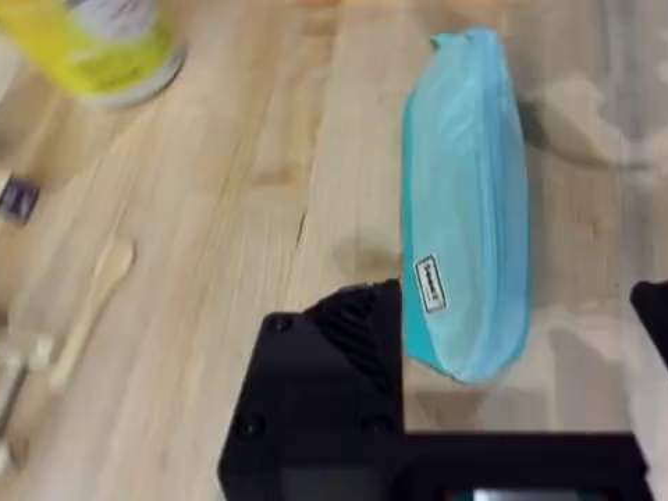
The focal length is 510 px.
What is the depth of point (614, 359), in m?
0.329
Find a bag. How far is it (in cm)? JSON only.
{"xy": [465, 181], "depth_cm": 27.2}
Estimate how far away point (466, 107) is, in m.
0.297
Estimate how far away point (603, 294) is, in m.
0.343
